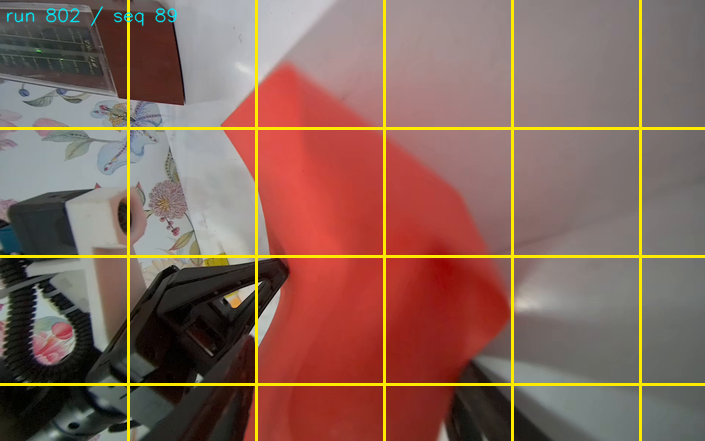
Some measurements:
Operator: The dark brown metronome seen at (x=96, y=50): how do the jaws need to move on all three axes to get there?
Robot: 9.9 in to the left, 4.3 in up, 9.3 in forward
